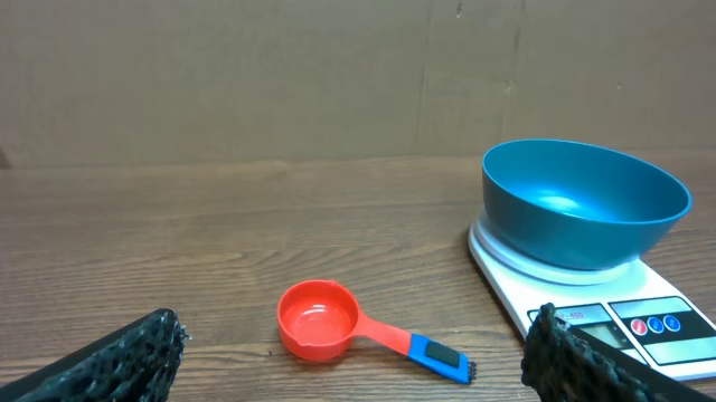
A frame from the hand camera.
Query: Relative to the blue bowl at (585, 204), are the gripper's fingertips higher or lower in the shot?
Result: In the shot, the gripper's fingertips appear lower than the blue bowl at (585, 204).
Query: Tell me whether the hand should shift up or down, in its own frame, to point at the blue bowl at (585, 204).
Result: You'd move down.
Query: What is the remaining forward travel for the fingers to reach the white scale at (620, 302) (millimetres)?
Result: 164 millimetres ahead.
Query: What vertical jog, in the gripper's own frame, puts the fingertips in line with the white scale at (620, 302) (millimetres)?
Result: It's 136 millimetres down.
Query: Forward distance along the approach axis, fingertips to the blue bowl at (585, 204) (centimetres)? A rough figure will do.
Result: Close to 28 centimetres.
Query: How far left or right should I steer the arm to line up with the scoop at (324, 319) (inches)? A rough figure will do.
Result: Around 1 inch to the left.
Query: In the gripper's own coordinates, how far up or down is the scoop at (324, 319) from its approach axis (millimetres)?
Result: It's 145 millimetres down.
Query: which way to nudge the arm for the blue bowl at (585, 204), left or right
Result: From what I can see, right.
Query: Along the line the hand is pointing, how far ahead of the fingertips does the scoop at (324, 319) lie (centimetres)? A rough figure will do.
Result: The scoop at (324, 319): 15 centimetres.
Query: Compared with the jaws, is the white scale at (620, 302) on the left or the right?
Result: For the white scale at (620, 302), it's right.
